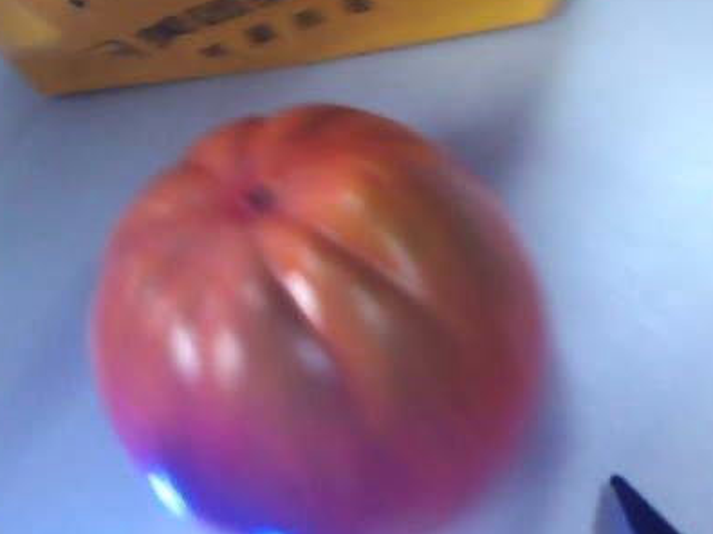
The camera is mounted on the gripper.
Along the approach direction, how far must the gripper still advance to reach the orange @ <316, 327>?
Close to 2.1 cm.
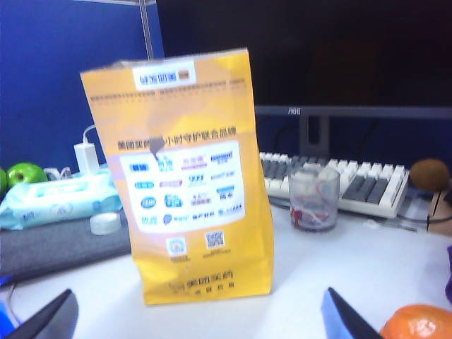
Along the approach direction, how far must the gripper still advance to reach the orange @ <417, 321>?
Close to 8.8 cm.
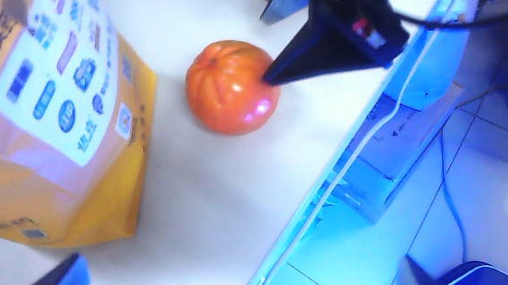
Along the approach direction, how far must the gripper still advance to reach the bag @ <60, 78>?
Close to 11.9 cm.
